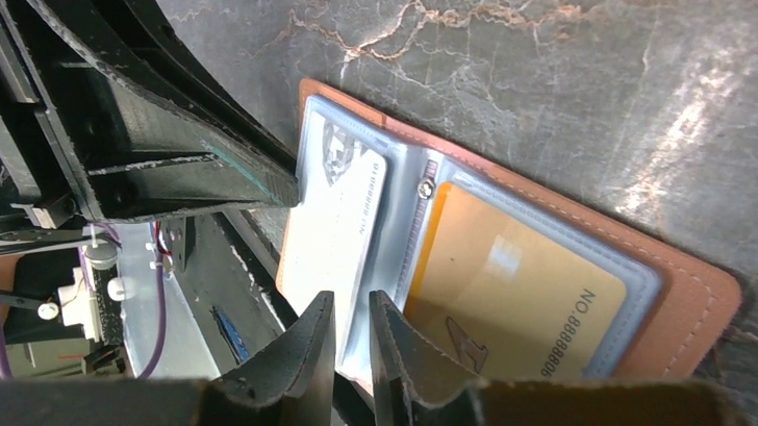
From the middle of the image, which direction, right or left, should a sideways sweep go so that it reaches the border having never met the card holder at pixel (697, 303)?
left
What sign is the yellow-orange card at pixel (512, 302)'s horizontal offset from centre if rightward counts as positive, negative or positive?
positive
